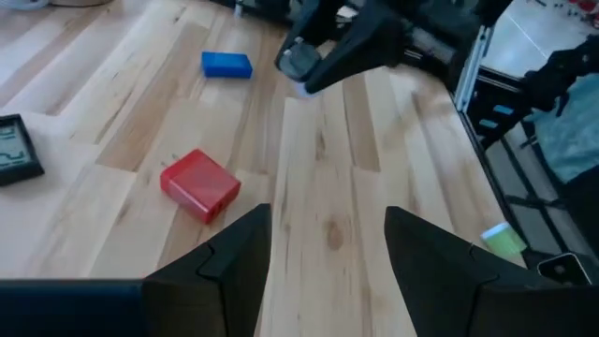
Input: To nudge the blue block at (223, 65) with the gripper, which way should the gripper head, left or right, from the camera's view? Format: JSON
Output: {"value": "left"}
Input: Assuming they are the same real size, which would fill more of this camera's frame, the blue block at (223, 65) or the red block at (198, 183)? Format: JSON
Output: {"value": "the red block"}
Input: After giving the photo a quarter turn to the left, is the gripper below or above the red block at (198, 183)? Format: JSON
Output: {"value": "above"}
